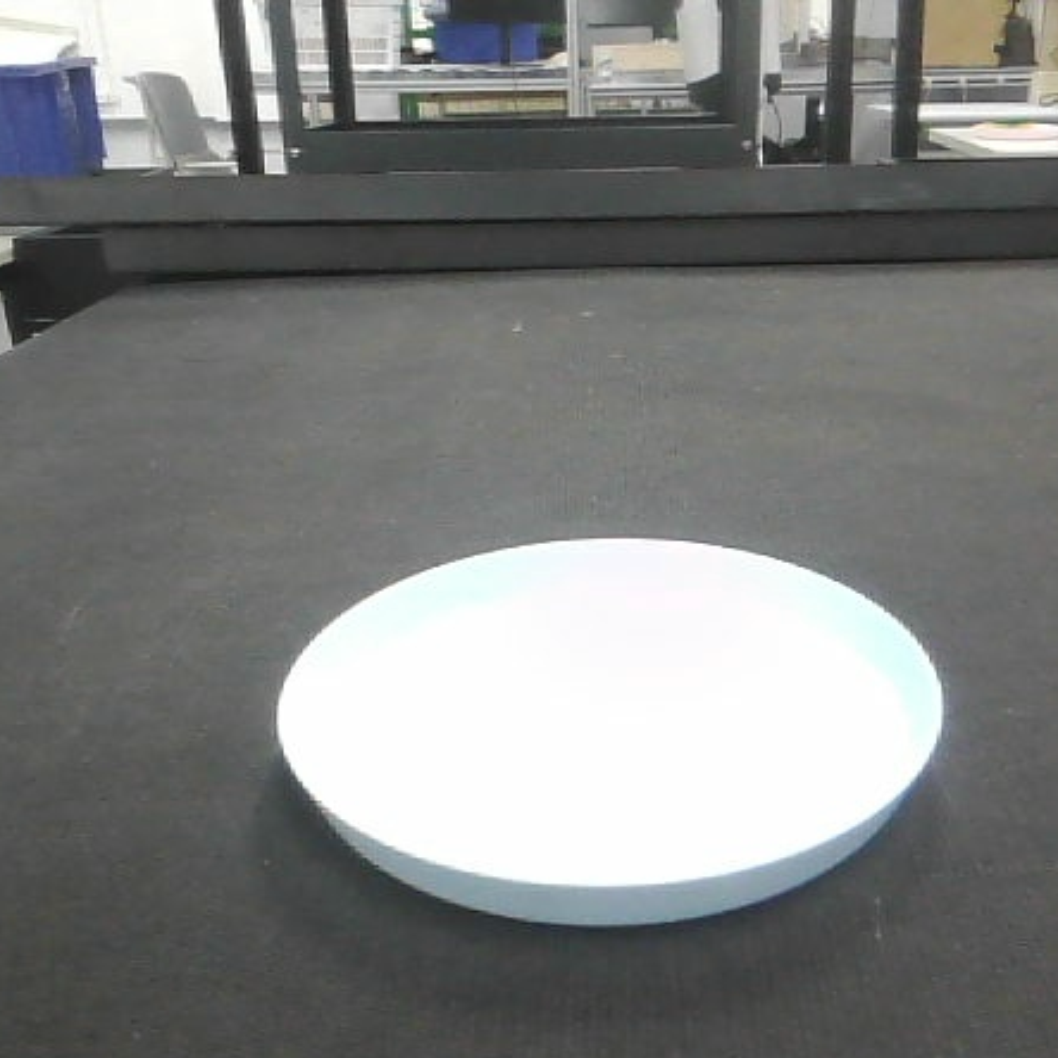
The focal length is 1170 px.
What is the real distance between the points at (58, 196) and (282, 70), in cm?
81.0
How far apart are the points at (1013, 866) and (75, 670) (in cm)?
29.9
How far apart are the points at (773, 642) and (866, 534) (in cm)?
11.0
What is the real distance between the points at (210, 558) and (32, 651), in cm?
8.5
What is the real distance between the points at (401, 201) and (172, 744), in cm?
73.9
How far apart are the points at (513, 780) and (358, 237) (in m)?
0.798
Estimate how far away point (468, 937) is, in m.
0.267
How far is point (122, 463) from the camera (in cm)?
58.8
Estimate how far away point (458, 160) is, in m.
1.758
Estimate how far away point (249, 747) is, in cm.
34.4
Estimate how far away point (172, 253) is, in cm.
101.7
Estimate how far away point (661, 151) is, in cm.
174.4
